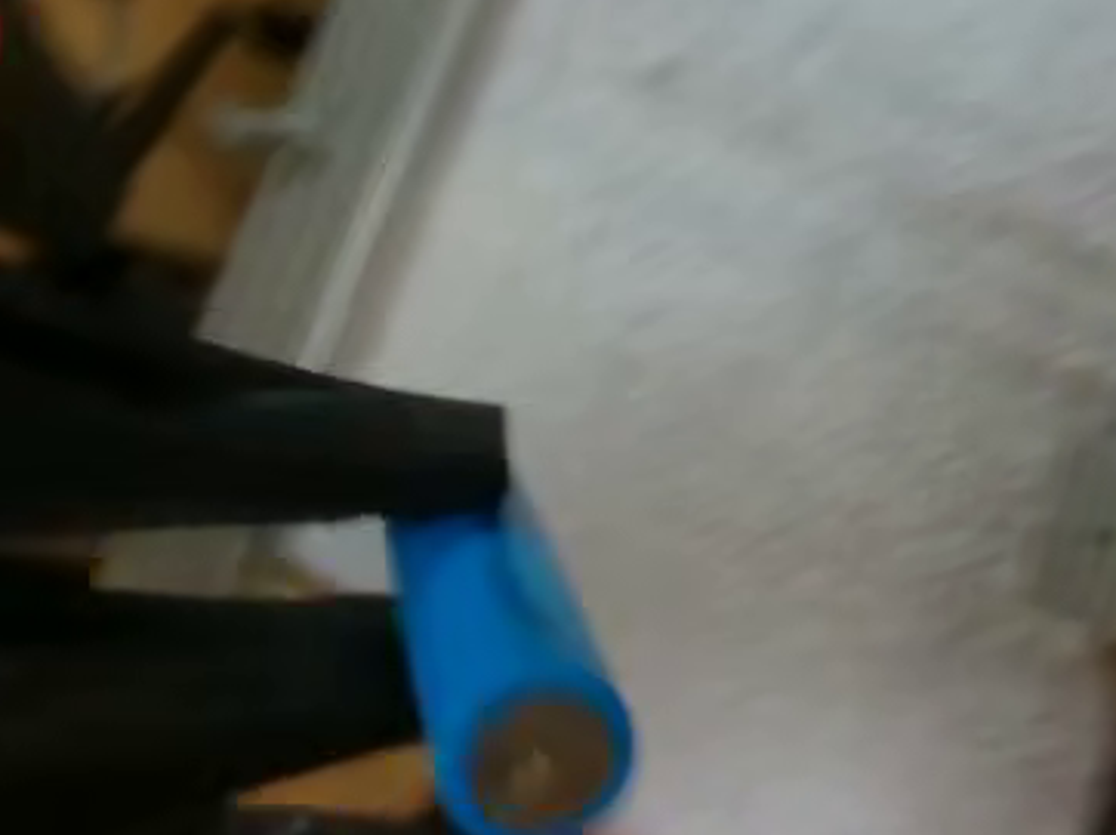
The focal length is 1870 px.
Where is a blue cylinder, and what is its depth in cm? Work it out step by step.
Position in the image: (528, 731)
Opposite edges: (416, 698), (599, 657)
Span in the image = sqrt((599 - 416)^2 + (698 - 657)^2) = 188 px
True span ≈ 1.8 cm
Distance = focal length * true span / span in the image = 1870 * 1.8 / 188 = 17.9 cm
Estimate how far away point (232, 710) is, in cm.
20.0
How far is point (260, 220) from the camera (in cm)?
67.0
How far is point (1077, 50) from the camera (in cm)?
44.8
